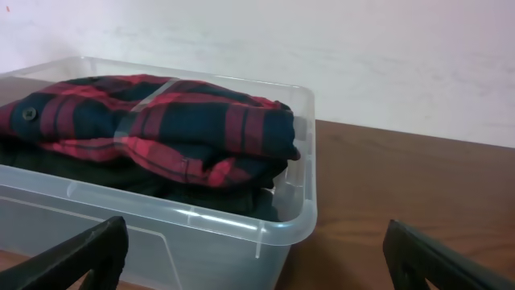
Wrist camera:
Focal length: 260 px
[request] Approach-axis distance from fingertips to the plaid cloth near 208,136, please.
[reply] 114 millimeters
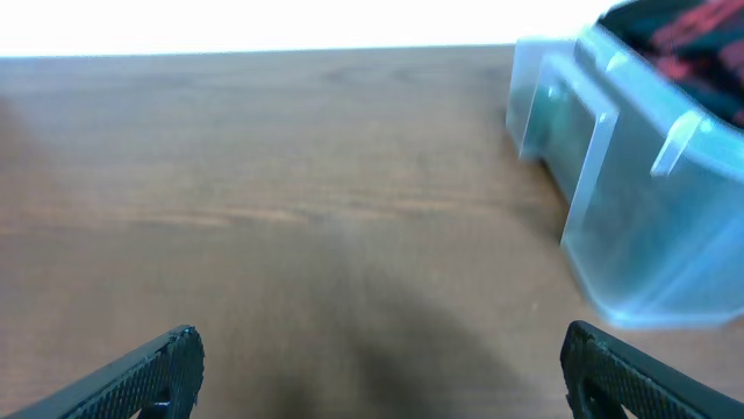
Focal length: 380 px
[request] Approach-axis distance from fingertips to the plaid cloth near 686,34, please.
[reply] 203 millimeters
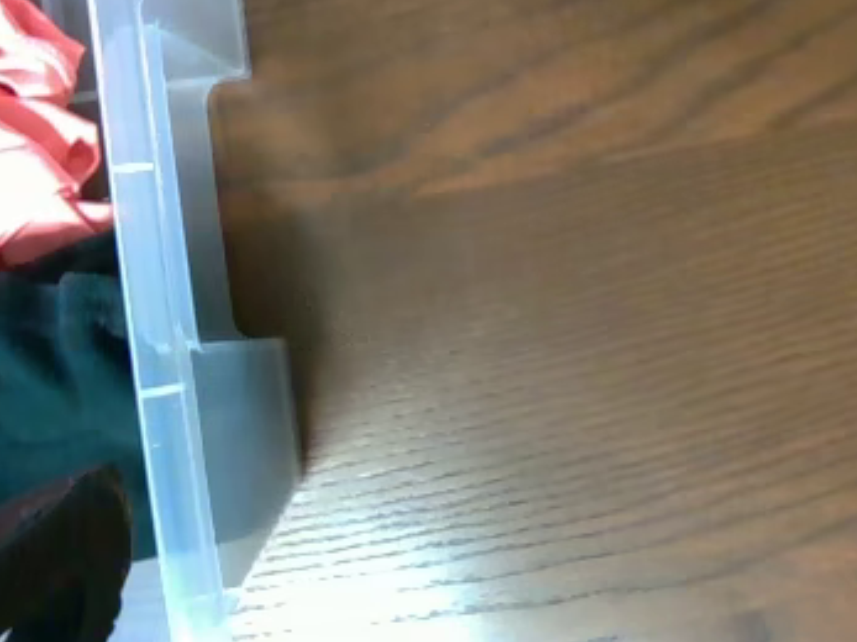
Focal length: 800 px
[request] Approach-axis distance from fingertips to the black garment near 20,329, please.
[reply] 129 millimeters
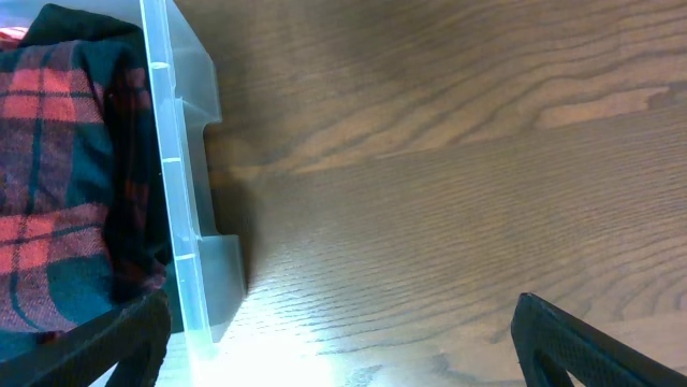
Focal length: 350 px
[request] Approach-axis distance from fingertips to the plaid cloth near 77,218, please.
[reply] 64 millimeters
